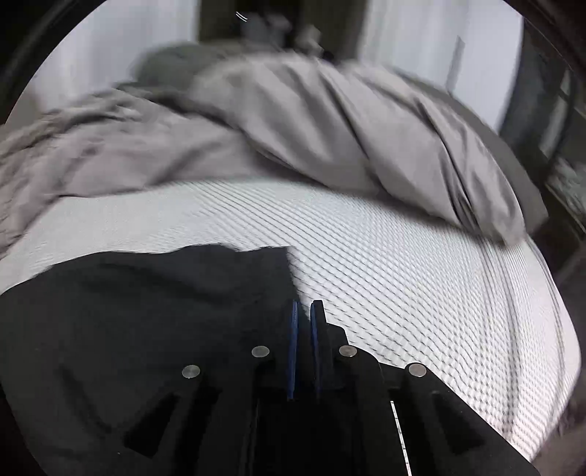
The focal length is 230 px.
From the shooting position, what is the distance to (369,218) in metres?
0.312

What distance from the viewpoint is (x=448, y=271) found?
25.2cm

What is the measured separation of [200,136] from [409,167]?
0.345 metres

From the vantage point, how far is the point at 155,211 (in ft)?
0.967

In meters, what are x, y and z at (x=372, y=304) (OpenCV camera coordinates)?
(0.075, 0.056, 0.220)

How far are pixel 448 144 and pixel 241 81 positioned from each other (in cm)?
34.1

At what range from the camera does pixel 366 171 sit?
0.312 m

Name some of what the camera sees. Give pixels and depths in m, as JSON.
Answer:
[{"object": "pants", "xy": [146, 311], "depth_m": 0.166}, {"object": "white honeycomb mattress cover", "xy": [421, 286], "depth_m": 0.237}]

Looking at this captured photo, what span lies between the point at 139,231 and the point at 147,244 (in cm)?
3.7

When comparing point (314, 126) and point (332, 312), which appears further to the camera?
point (314, 126)

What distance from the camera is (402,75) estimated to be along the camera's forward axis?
290mm

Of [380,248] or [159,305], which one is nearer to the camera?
[159,305]

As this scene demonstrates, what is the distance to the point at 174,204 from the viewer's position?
12.09 inches

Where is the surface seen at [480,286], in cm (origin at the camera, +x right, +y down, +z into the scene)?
(24.9, 5.0, 23.4)

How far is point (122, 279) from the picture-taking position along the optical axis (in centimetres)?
18.0

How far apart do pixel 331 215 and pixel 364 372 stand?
0.856ft

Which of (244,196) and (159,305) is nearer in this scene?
(159,305)

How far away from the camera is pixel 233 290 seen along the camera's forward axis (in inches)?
7.77
